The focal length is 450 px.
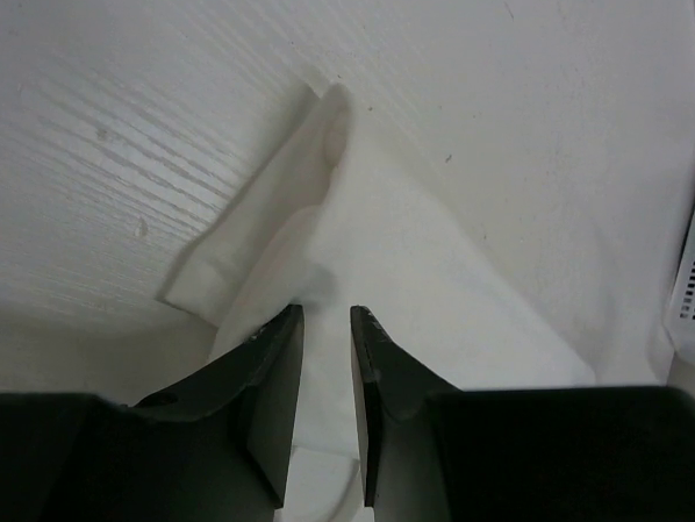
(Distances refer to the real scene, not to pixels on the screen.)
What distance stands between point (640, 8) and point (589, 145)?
0.440ft

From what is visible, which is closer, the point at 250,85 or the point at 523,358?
the point at 250,85

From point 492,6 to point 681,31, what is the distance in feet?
1.217

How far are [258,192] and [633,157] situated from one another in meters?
0.396

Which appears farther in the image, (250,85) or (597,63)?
(597,63)

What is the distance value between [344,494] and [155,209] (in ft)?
0.470

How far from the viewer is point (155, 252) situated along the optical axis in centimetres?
12.0

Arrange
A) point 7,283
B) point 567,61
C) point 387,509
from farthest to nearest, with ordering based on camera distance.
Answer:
point 567,61
point 7,283
point 387,509

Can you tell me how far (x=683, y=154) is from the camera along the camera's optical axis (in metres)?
0.546

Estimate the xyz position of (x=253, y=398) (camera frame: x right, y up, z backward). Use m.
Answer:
(-0.017, -0.025, -0.082)

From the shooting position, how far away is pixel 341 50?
0.507 feet

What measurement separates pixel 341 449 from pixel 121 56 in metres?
0.155

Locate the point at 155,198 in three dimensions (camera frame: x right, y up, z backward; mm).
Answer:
(-51, 16, -118)

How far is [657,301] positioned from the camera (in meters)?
0.562

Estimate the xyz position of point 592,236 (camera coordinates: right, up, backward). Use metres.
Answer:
(0.192, 0.019, -0.358)

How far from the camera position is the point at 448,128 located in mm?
204

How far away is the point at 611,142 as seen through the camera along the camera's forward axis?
359 millimetres

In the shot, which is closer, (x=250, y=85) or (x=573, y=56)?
(x=250, y=85)

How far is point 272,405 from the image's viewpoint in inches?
4.02

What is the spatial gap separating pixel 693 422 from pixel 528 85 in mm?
254

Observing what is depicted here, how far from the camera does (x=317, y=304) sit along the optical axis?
0.163 metres

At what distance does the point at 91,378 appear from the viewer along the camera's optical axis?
113 mm

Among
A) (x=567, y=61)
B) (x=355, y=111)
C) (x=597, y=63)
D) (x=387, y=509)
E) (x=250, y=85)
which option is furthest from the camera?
(x=597, y=63)
